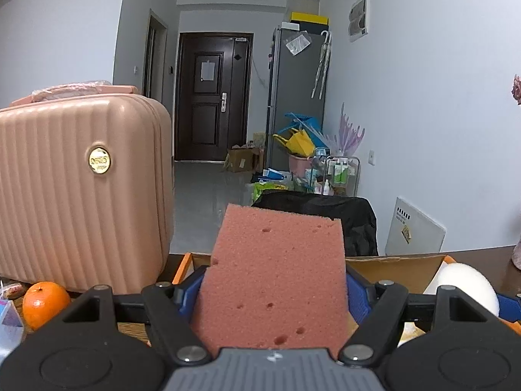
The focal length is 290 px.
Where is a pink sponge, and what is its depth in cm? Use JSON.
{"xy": [278, 273], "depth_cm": 13.0}
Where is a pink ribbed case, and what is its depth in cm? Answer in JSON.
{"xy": [68, 193], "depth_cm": 23.7}
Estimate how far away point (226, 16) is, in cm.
379.7
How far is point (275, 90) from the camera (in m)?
2.679
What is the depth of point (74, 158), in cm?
22.8
